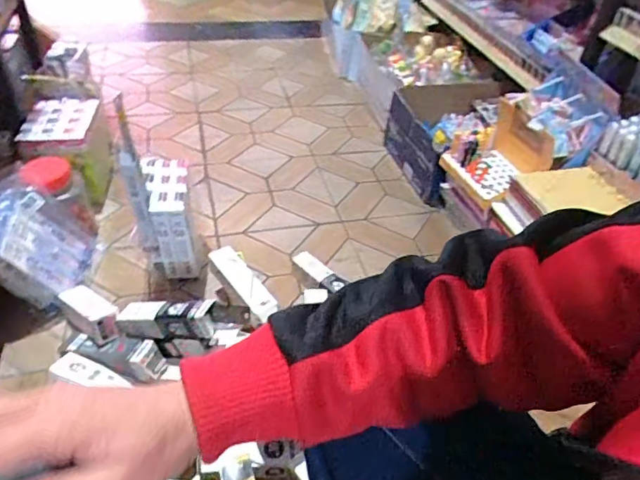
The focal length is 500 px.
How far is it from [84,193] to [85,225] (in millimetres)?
74

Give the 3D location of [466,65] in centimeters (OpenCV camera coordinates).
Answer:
(40.2, -47.7, 137.6)

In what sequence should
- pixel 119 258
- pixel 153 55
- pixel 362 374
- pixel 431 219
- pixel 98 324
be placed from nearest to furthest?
pixel 362 374
pixel 98 324
pixel 119 258
pixel 431 219
pixel 153 55

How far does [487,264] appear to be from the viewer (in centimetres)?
33.6

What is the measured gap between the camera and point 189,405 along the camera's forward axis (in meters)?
0.292

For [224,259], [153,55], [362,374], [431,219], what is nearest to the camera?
[362,374]

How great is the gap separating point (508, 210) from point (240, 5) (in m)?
1.724

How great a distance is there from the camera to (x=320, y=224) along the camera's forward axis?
1164 mm

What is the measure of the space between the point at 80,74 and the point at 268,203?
58.1 cm

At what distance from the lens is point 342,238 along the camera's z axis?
1117mm

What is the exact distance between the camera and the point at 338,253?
1100mm

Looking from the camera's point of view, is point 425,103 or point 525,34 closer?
point 525,34

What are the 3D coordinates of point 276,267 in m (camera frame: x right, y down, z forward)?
(-0.091, 0.057, 1.054)

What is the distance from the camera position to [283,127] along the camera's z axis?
148.0 cm

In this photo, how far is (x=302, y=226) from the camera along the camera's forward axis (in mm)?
1164

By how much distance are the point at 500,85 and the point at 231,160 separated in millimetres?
744

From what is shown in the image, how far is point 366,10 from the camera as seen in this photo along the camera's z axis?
166.4 centimetres

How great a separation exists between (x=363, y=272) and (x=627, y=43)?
644 mm

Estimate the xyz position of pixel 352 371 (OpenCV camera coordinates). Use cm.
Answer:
(2.0, 8.2, 31.1)

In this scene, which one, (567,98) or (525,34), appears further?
(525,34)

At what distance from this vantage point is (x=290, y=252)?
1094mm

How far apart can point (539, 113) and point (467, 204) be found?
0.229m
